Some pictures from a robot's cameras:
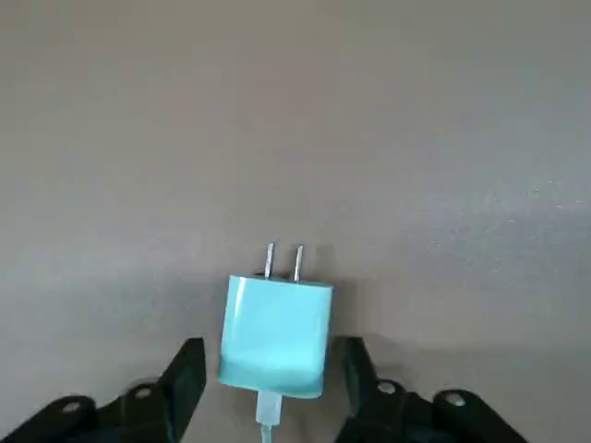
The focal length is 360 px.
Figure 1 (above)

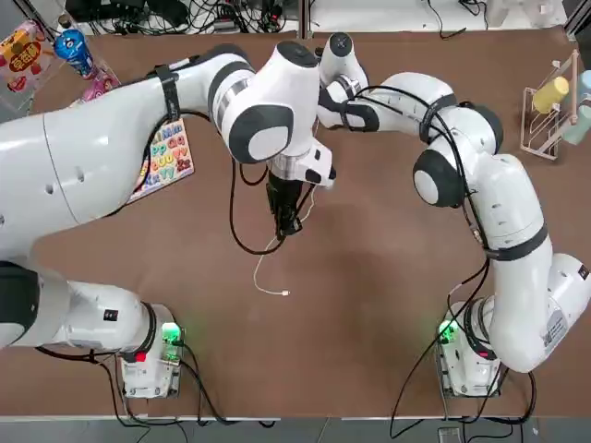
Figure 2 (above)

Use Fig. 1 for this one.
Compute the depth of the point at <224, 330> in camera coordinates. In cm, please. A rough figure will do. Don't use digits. fourteen centimetres
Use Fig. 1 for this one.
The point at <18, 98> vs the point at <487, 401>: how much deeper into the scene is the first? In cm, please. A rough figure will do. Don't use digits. five centimetres
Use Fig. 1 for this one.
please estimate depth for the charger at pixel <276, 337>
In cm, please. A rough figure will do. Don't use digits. fourteen centimetres
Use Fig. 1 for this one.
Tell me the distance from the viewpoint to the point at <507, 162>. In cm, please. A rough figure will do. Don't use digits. fifteen centimetres
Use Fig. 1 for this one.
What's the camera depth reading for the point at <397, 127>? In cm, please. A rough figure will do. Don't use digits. sixteen centimetres
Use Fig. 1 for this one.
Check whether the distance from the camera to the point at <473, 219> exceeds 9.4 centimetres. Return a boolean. true
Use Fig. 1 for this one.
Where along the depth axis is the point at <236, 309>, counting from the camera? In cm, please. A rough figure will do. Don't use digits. fourteen centimetres
